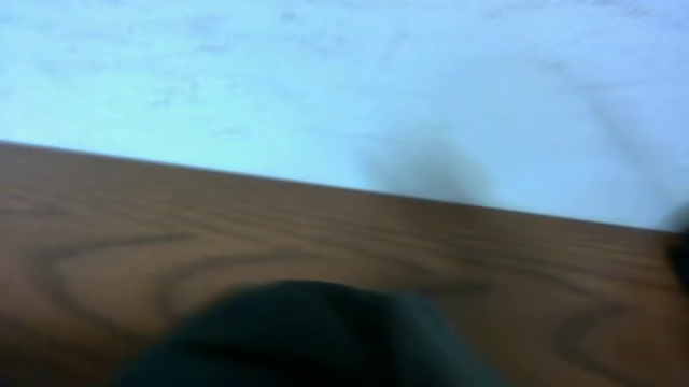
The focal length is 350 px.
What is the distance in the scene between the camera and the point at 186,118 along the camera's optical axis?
259 millimetres

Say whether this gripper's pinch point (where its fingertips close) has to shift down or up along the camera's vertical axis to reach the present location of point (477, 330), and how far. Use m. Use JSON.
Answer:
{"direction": "down", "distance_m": 0.045}

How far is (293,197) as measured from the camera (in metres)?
0.273

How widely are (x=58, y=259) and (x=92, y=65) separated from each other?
137 mm

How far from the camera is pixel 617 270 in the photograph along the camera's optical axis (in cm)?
22.4

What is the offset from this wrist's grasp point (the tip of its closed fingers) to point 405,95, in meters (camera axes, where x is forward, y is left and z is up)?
(0.114, -0.038, 0.093)

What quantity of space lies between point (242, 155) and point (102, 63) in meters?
0.111

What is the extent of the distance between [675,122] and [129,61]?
0.328 metres

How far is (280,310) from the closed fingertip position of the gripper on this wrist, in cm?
11.7

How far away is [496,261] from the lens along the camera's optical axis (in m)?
0.230

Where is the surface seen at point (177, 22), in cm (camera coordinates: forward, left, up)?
(20.4, 9.7, 10.0)

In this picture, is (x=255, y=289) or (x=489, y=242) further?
(x=489, y=242)

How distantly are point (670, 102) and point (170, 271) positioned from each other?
0.998 ft

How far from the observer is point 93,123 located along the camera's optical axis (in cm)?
28.4

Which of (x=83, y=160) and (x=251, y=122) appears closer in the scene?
(x=251, y=122)

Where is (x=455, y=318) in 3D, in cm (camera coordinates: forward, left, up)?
(20.4, -6.7, -7.5)

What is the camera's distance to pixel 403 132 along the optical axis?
228 millimetres

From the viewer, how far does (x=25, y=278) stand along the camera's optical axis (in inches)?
9.00

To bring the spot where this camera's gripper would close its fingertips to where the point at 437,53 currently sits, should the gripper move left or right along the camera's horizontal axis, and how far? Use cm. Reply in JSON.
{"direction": "right", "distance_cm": 5.2}

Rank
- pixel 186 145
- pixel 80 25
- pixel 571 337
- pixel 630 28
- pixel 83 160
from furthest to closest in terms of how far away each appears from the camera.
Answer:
pixel 83 160 > pixel 186 145 > pixel 80 25 > pixel 571 337 > pixel 630 28

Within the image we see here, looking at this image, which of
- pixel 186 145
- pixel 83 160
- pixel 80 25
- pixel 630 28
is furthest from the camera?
pixel 83 160

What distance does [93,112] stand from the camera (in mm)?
274

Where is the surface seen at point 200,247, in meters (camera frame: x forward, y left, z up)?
(0.243, 0.098, -0.039)

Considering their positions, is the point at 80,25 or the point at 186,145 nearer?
the point at 80,25

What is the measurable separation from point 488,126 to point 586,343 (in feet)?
0.443

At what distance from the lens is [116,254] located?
0.240 meters

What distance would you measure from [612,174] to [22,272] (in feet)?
1.280
